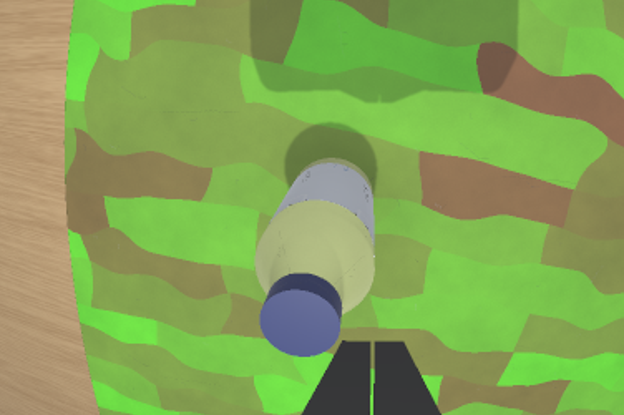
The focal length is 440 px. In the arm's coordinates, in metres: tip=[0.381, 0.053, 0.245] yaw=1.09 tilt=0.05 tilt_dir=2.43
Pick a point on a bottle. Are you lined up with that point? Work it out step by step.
Bottle: at (316, 258)
Going straight down, the gripper lands at: (371, 163)
Error right in the image ≈ -0.022 m
Error up in the image ≈ -0.007 m
Image right, in the arm's axes = (cos(yaw), sin(yaw)) = (cos(1.09), sin(1.09)) = (0.462, 0.887)
Image up, in the arm's axes = (-sin(yaw), cos(yaw)) = (-0.887, 0.462)
Move = error right · image right + error up · image up = -0.022 · (0.462, 0.887) + (-0.007) · (-0.887, 0.462) = (-0.004, -0.023) m
Goal = tip + move = (0.381, 0.053) + (-0.004, -0.023) = (0.377, 0.030) m
Distance to move = √((-0.004)² + (-0.023)²) = 0.023 m
Lined up (within 0.02 m)? 0.023 ≥ 0.02, so no
